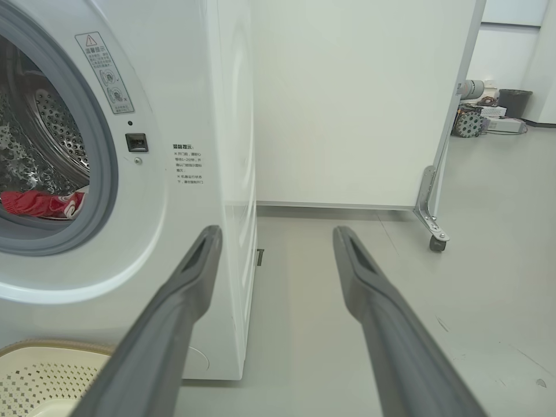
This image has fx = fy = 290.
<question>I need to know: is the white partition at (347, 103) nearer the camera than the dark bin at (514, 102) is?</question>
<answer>yes</answer>
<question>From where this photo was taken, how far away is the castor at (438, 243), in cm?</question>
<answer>88.5 centimetres</answer>
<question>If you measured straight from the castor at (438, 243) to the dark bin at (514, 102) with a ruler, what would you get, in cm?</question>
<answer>321.9 centimetres</answer>
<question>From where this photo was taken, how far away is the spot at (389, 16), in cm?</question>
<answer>78.5 centimetres</answer>
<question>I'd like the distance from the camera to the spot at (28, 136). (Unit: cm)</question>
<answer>61.6 centimetres</answer>
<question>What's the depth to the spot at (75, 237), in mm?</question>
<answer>355 millimetres</answer>
